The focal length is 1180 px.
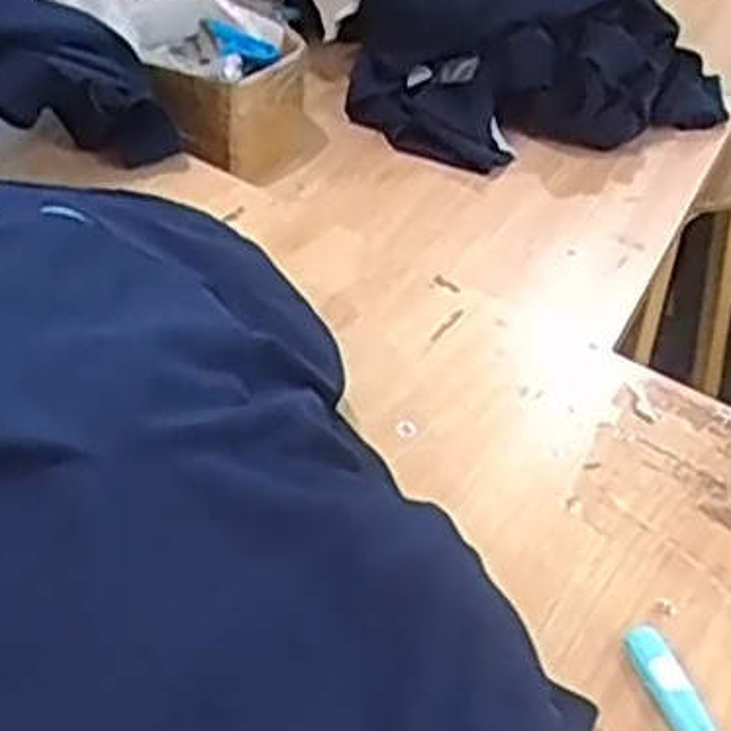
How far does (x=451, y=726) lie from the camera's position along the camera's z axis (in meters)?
0.504

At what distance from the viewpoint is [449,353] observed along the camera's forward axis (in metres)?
0.770

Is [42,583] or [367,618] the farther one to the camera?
[367,618]

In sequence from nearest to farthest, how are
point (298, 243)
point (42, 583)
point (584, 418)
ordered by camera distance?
point (42, 583) → point (584, 418) → point (298, 243)

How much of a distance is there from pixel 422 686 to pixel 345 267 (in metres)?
0.371

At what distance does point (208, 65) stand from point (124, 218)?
0.323 meters

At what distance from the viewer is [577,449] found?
0.715m

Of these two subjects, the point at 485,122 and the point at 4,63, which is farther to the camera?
the point at 485,122

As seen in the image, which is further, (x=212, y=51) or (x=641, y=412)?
(x=212, y=51)

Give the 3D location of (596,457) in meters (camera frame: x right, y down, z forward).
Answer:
(0.137, 0.054, 0.710)

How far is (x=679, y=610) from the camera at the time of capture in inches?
25.14

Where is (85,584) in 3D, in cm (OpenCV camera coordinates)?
(-11.0, 8.6, 46.8)

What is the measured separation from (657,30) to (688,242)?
366mm

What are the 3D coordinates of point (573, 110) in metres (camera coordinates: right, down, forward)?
(0.188, -0.230, 1.053)

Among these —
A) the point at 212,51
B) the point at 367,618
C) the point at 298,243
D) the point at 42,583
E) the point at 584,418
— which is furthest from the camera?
the point at 212,51

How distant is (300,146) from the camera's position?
99.3 centimetres

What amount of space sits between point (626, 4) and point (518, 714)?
28.29 inches

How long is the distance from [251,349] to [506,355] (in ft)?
0.727

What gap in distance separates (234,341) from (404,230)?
31.1 cm

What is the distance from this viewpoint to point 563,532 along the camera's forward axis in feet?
2.187

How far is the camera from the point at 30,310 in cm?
53.5

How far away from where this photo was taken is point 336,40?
1.120 metres

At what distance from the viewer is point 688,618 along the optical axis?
63.3 centimetres
